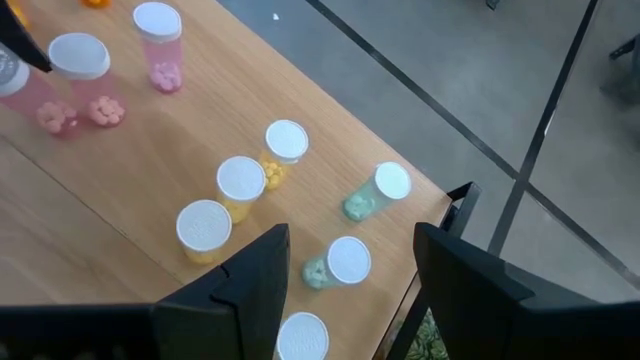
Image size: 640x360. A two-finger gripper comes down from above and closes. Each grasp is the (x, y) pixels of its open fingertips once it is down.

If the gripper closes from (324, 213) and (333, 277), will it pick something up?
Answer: No

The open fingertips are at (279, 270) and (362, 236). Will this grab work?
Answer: Yes

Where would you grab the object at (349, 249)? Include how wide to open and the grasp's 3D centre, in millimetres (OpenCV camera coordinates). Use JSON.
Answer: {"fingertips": [[316, 232], [345, 305]], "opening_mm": 48, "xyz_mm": [3, 55, 204]}

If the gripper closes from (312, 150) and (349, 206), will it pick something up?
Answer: No

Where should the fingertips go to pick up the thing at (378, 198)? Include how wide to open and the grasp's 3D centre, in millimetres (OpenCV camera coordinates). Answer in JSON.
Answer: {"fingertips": [[352, 169], [391, 222]], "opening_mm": 48, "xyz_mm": [33, 11, 237]}

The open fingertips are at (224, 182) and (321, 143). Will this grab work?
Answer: No

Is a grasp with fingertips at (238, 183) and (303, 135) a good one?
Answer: No

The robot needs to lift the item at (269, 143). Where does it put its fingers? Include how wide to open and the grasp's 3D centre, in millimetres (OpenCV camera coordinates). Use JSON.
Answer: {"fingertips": [[243, 145], [307, 176]], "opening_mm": 48, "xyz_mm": [-34, -13, 218]}

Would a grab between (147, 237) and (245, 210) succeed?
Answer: No

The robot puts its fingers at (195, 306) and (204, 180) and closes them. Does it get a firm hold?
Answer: No

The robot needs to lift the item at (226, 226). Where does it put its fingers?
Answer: [[166, 190], [233, 297]]

